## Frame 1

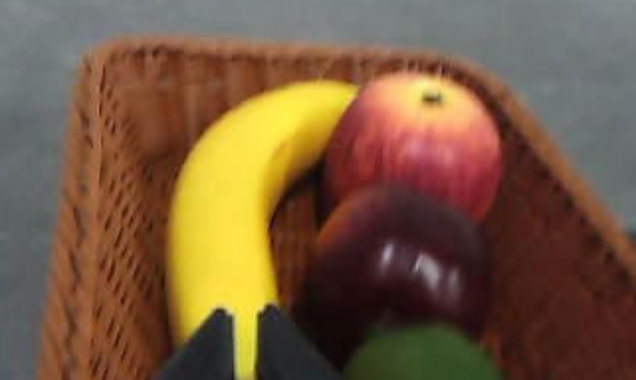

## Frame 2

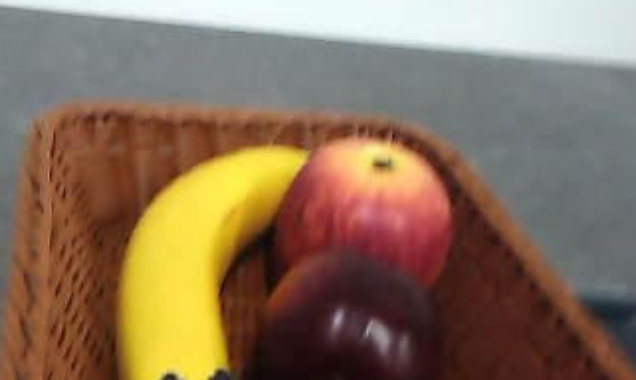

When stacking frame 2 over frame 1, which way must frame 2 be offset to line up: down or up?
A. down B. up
B
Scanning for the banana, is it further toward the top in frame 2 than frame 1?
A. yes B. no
B
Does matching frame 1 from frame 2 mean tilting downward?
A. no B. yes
B
